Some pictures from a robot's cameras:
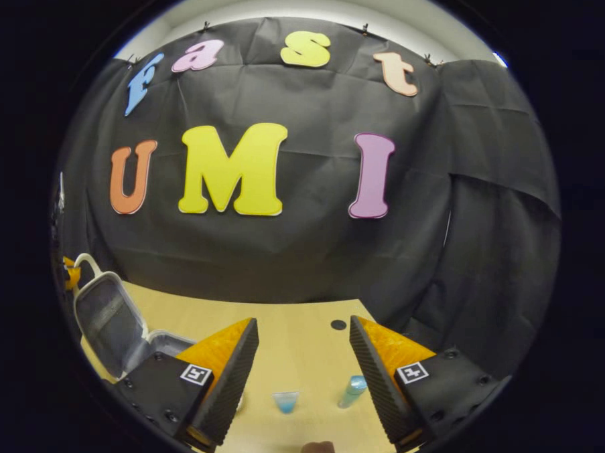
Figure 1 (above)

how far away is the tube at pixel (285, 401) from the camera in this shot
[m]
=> Around 0.272 metres
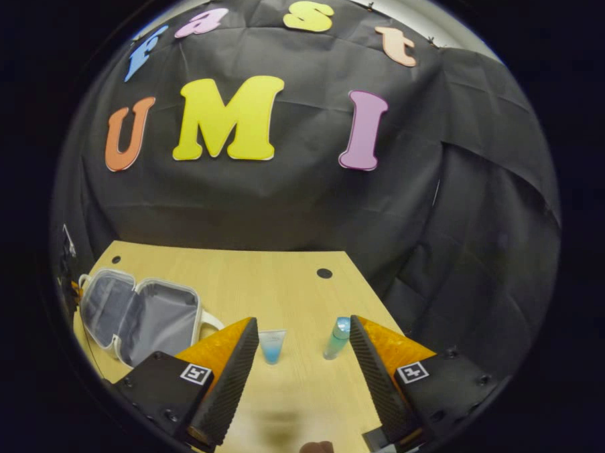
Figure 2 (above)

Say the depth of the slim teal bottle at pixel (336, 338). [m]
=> Around 0.367 metres
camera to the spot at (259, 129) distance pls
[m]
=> Around 0.631 metres
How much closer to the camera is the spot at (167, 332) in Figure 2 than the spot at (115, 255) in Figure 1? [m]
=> 0.248 metres
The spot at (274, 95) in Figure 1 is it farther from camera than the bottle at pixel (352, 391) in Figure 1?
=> Yes
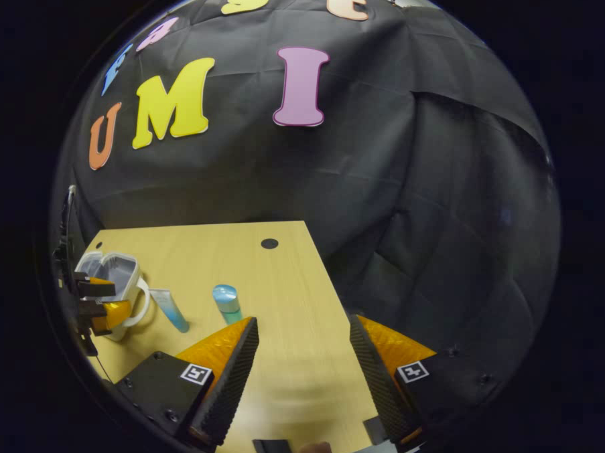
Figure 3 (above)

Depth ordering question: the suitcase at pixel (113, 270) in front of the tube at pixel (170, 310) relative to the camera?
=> No
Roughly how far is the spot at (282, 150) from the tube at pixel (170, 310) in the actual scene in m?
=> Around 0.611 metres
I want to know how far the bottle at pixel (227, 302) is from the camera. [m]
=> Around 0.288 metres
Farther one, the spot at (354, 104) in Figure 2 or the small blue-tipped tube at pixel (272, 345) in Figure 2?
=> The spot at (354, 104) in Figure 2
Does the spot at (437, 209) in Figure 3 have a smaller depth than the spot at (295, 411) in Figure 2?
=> No
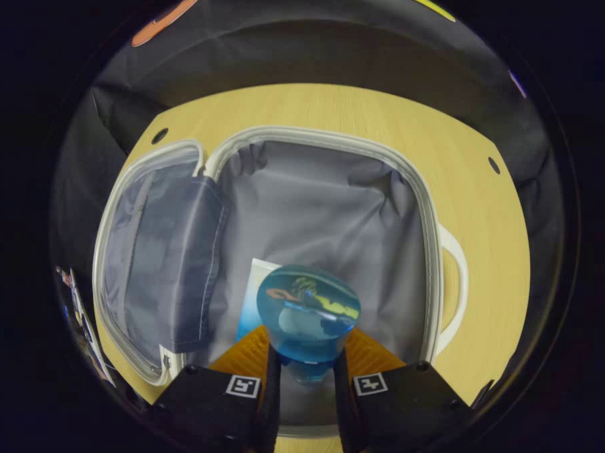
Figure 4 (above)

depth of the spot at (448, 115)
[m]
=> Around 0.413 metres
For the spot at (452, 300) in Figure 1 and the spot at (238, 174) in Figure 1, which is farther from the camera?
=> The spot at (452, 300) in Figure 1
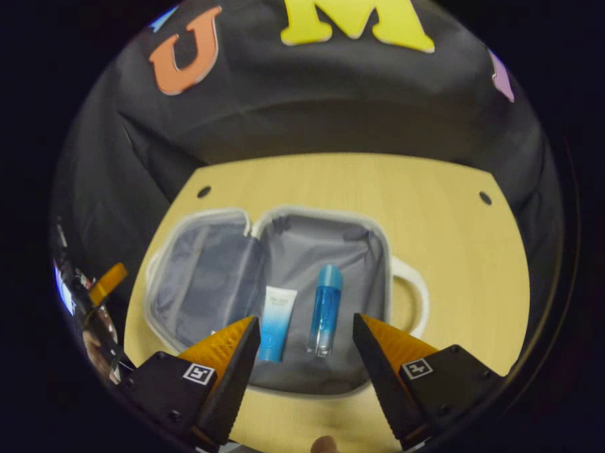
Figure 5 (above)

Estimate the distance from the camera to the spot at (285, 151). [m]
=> Around 0.623 metres
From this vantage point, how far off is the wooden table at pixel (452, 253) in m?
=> Around 0.361 metres
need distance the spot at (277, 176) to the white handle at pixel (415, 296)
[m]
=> Around 0.452 metres
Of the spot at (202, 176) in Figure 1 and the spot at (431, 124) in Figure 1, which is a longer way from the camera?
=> The spot at (431, 124) in Figure 1
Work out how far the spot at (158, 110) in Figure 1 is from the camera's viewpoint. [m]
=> Around 0.560 metres
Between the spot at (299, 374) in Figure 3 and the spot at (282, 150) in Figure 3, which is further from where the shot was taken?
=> The spot at (282, 150) in Figure 3
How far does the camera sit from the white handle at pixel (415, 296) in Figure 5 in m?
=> Around 0.322 metres
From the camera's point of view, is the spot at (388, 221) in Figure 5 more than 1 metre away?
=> No
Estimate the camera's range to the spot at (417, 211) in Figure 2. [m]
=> Around 0.940 metres
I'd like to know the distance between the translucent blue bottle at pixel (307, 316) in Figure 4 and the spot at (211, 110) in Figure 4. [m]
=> Around 0.484 metres
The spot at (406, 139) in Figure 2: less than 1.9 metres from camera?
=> Yes
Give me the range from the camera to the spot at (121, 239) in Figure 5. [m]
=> Around 0.606 metres
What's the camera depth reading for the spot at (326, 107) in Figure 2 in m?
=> Around 0.630 metres
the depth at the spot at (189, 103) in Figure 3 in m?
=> Around 0.526 metres
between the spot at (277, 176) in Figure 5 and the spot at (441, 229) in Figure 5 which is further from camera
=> The spot at (277, 176) in Figure 5
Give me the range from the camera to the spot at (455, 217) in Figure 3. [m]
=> Around 0.693 metres
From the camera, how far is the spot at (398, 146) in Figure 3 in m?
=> Around 0.786 metres
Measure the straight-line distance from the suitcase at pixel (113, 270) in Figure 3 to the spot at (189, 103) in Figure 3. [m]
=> Around 0.610 metres
